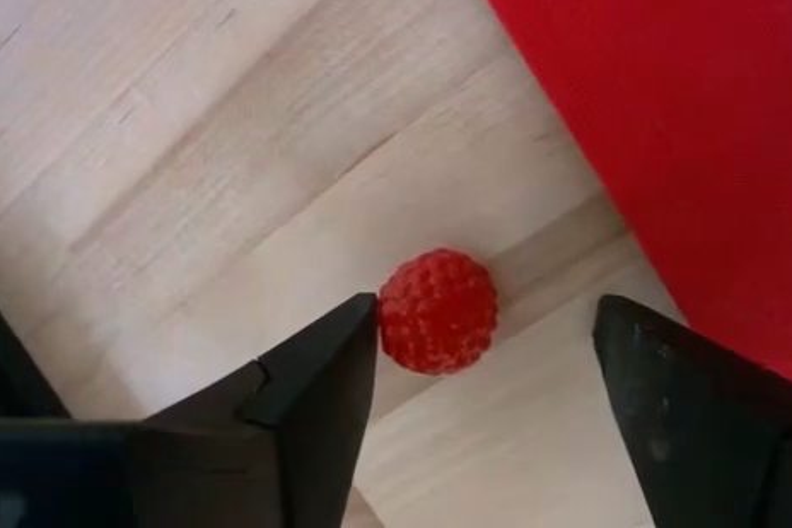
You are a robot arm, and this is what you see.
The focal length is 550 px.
**With pixel columns counted from the left edge, is the red cloth at (750, 41)'s column minus the centre column positive or negative?**
positive

**With the camera held level facing north, which way from centre lies the red cloth at (750, 41), west or east?**
east

